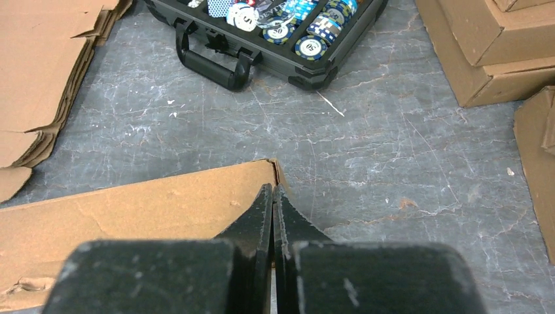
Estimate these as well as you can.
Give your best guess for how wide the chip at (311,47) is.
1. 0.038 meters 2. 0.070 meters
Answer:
1
